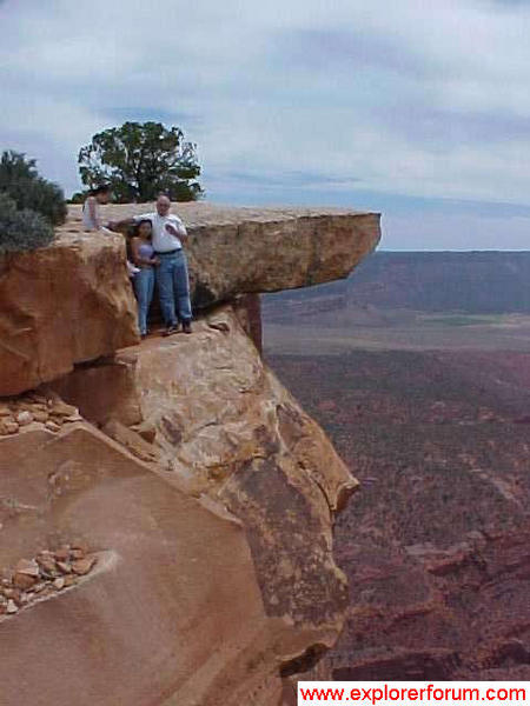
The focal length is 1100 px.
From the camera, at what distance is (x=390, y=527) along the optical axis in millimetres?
26594

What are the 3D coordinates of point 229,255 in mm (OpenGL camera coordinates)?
(-390, 1055, -11906)

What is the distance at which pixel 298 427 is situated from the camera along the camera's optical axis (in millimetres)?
11328

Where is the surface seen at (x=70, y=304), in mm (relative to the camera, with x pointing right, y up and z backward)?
(-1387, 348, -7809)

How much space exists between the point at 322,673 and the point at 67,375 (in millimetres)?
6128

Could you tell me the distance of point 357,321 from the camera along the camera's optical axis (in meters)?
58.0

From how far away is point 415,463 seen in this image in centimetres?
2953

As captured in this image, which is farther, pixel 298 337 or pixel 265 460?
pixel 298 337

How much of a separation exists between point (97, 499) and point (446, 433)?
2528 centimetres

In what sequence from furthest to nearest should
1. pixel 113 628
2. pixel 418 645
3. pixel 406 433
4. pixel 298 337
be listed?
pixel 298 337 > pixel 406 433 > pixel 418 645 > pixel 113 628

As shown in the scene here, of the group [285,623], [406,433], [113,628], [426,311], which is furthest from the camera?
[426,311]

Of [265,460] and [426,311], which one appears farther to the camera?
[426,311]

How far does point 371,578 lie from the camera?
24.0 m

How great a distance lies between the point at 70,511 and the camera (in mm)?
7516

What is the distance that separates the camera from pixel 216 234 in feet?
38.4

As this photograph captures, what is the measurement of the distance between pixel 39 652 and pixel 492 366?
39.1 meters

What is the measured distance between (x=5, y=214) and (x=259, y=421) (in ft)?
13.4

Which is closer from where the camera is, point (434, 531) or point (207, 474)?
point (207, 474)

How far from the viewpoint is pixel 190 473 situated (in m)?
9.55

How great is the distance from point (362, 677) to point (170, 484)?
14610mm

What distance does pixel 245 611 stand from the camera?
27.8ft

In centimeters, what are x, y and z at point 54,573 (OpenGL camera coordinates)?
(-137, -144, -716)

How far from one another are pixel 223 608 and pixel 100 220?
3857mm
